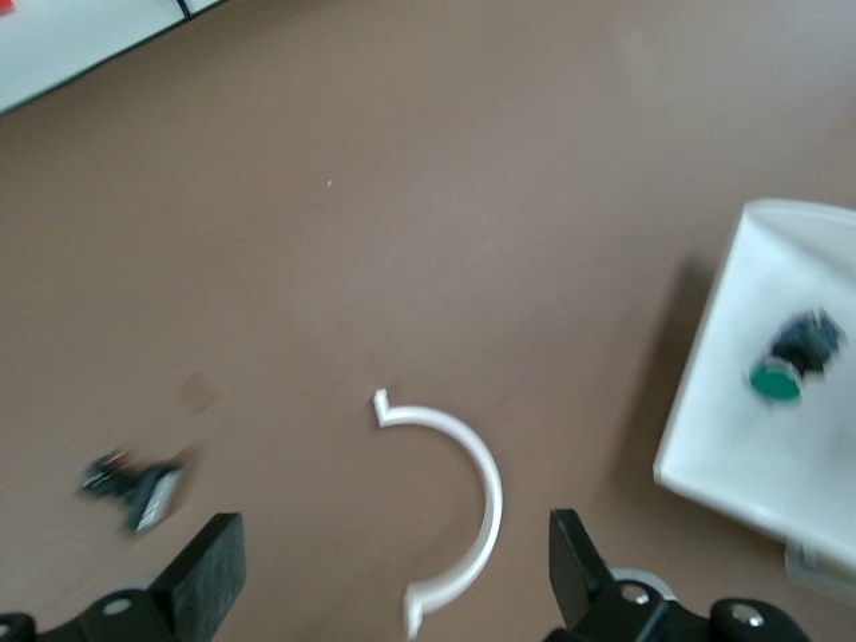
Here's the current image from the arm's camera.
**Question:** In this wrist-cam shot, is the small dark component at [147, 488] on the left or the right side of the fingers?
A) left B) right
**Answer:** A

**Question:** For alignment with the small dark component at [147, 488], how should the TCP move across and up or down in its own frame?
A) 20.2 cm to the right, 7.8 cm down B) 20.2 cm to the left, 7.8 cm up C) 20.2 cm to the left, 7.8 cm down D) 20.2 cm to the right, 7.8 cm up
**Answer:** C

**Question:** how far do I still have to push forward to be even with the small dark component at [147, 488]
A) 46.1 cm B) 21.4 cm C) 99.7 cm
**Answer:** B

